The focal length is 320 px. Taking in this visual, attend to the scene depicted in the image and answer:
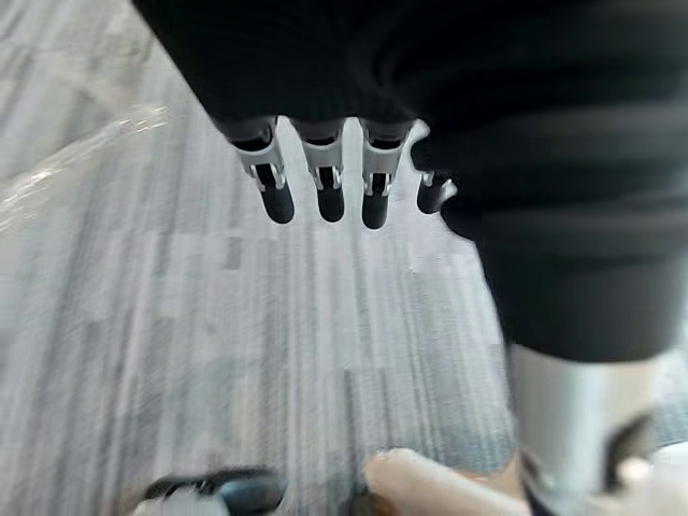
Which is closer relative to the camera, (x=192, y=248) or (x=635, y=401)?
(x=635, y=401)

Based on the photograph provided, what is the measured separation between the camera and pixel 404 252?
2.431 feet

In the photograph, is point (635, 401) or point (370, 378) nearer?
point (635, 401)

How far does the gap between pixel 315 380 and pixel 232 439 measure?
0.16 m

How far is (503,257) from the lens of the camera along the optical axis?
6.5 centimetres

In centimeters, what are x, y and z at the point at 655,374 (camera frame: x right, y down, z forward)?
(5.9, 2.1, 6.3)

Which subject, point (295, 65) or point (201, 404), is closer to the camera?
point (295, 65)

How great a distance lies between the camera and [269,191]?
0.15m

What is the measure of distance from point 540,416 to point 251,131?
11.6cm

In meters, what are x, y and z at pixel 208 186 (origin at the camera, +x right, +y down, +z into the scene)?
(-0.308, -0.174, 0.692)

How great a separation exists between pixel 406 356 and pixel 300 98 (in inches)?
24.33

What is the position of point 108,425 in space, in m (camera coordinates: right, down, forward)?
(-0.364, 0.234, 0.483)

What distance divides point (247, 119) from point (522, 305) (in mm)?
88

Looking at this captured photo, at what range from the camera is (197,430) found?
0.51 metres

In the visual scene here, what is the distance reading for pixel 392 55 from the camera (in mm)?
58

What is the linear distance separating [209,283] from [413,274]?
419mm

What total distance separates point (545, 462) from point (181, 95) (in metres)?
0.98

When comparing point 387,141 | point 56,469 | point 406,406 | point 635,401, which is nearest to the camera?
point 635,401

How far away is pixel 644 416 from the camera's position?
6.7 centimetres

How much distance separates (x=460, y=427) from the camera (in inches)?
24.31

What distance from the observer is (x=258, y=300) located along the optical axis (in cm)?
61.5

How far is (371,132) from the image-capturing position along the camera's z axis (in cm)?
12.6

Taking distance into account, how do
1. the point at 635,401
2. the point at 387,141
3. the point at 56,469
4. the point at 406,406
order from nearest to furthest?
the point at 635,401, the point at 387,141, the point at 56,469, the point at 406,406
